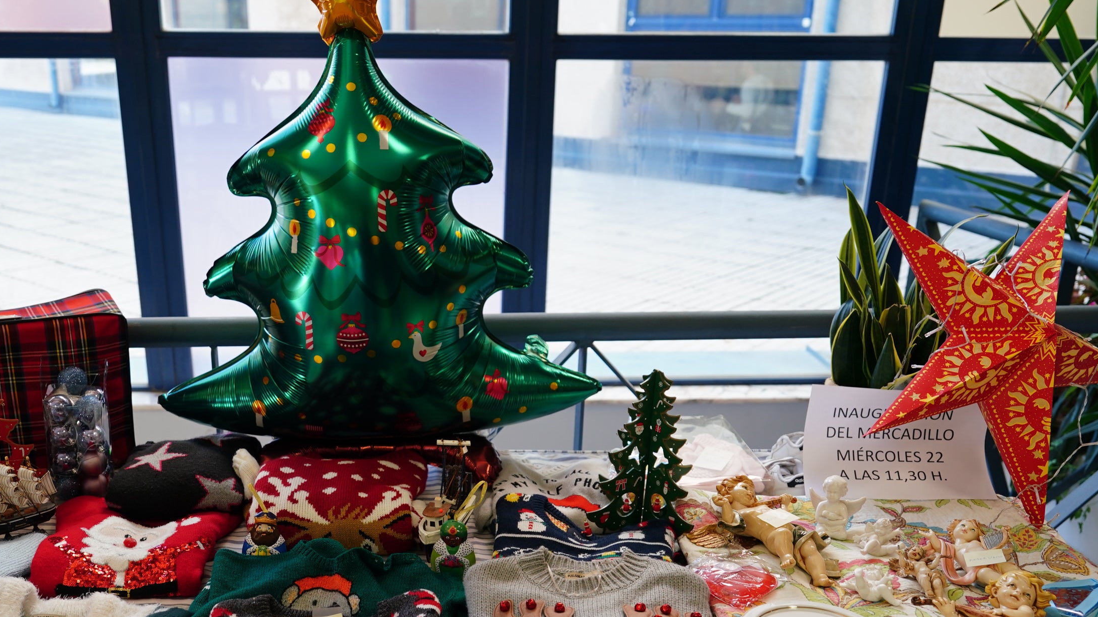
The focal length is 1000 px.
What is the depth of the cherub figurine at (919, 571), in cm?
121.7
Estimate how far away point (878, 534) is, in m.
1.26
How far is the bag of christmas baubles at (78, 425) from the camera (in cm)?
136.8
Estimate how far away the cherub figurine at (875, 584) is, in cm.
117.1
